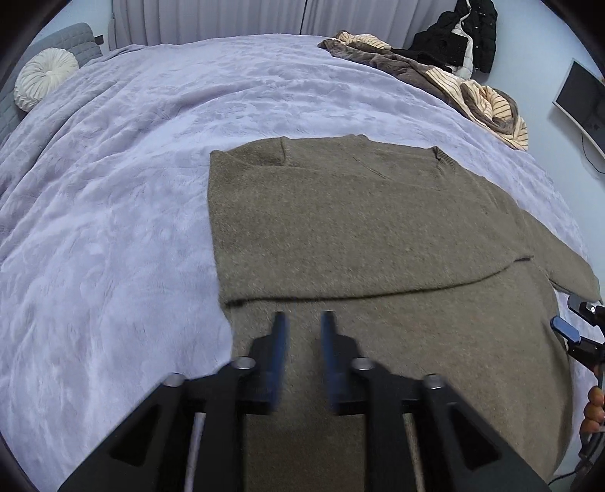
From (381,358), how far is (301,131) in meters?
0.270

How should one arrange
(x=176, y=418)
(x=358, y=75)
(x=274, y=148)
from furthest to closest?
(x=358, y=75) → (x=274, y=148) → (x=176, y=418)

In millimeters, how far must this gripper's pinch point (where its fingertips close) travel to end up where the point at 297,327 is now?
20

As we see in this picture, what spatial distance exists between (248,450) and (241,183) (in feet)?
0.703

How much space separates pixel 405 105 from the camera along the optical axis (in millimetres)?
351

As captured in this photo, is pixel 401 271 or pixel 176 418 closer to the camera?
pixel 176 418

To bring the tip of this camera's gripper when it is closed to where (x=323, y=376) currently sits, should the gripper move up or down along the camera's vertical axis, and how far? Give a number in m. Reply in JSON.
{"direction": "down", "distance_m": 0.038}

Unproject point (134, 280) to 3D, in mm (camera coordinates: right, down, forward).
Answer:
(-139, 18, 154)

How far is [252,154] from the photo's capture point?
229 millimetres

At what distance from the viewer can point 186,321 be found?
0.148 metres

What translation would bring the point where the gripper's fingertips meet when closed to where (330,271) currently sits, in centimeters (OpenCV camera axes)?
(1.9, -2.6, 4.1)

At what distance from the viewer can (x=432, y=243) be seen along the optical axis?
200 millimetres

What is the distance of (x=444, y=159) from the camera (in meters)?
0.280

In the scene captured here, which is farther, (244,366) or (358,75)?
(358,75)

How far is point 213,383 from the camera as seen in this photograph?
0.209 ft

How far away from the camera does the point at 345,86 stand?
1.150 feet

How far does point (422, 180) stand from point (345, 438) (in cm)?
28.0

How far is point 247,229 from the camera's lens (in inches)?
7.20

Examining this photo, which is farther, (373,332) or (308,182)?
(308,182)

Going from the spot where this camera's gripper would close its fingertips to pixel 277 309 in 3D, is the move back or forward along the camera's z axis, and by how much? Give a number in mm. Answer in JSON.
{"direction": "forward", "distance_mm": 21}

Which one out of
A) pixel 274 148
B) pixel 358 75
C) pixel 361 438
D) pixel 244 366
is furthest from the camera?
pixel 358 75

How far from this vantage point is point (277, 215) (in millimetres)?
194

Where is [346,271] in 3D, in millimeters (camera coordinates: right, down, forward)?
(31, 9, 173)

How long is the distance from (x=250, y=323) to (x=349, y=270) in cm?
8.2

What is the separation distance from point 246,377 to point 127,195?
243 millimetres

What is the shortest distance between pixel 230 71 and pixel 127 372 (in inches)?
24.29

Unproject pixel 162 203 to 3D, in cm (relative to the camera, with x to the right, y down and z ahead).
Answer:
(-14.0, -5.4, 19.5)
